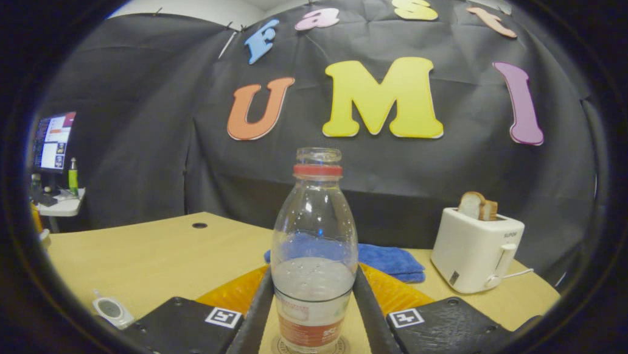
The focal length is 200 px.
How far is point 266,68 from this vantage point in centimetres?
82.6

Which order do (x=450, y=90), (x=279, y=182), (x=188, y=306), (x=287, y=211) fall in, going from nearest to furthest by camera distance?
(x=188, y=306) → (x=287, y=211) → (x=450, y=90) → (x=279, y=182)

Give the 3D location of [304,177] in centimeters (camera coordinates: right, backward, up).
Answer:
(-0.5, -11.9, 0.0)

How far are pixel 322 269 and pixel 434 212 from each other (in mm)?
516

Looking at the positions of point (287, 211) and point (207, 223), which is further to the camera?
point (207, 223)

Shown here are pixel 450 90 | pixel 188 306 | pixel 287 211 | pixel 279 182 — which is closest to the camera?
pixel 188 306

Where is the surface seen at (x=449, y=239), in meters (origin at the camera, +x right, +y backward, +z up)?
(0.298, -0.345, -0.145)

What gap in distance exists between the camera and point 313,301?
10.0 centimetres

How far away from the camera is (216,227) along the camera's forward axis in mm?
578

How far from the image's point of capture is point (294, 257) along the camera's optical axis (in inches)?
4.19

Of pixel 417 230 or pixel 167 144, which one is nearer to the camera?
pixel 417 230

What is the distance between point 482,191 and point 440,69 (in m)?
0.458

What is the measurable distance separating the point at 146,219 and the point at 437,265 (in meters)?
1.150

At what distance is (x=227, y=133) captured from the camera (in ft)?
2.792

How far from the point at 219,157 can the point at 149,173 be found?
391 mm

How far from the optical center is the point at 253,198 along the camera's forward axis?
29.97 inches

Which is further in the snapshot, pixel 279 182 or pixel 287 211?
pixel 279 182

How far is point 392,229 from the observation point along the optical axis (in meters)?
0.545

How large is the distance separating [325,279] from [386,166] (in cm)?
50.9

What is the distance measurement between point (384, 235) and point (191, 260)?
0.524 m

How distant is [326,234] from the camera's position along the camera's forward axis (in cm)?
10.8

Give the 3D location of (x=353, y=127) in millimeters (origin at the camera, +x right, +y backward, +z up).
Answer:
(124, -614, 182)

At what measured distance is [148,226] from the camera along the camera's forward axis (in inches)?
18.39
